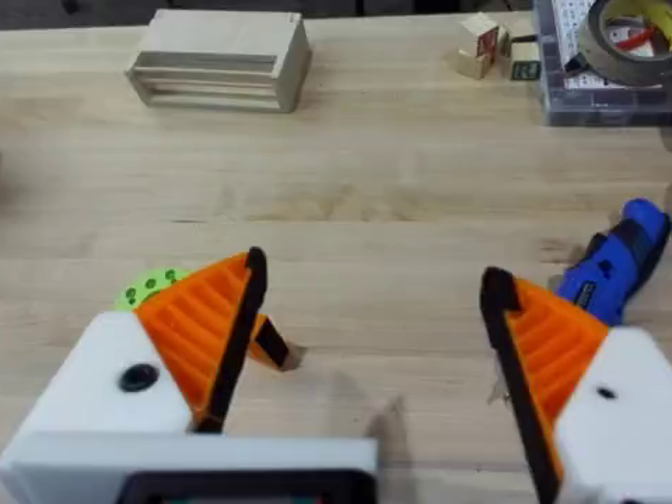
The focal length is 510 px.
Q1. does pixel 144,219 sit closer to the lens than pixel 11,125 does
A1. yes

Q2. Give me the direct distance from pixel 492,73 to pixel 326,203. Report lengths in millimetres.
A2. 254mm

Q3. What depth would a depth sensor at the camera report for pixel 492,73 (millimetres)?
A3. 583mm

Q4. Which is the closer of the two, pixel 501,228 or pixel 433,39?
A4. pixel 501,228

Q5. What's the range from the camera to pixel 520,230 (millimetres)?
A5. 480mm

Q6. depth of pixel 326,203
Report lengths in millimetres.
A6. 527mm

